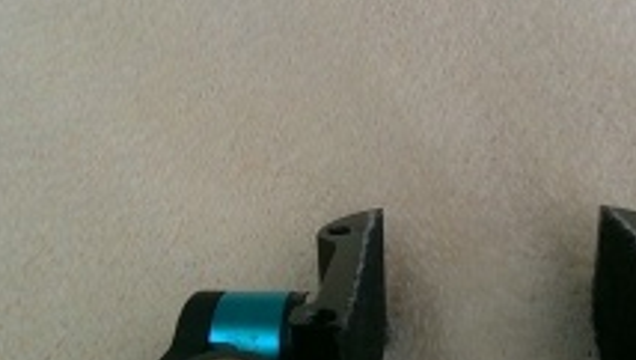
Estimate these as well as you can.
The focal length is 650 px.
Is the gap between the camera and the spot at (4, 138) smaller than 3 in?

no

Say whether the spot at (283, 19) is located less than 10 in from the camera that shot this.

yes

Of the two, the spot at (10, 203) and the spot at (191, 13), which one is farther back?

the spot at (191, 13)

